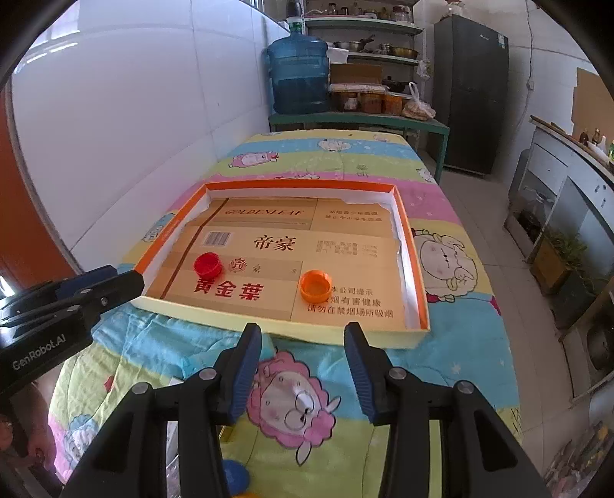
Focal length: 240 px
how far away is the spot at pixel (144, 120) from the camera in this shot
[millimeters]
280 millimeters

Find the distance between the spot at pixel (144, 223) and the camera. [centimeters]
33.7 centimeters

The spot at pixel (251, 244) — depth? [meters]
0.274 meters

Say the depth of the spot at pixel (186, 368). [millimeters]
168 millimeters

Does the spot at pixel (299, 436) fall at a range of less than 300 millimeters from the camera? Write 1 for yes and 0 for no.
1

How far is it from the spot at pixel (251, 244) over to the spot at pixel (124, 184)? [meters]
0.247 meters

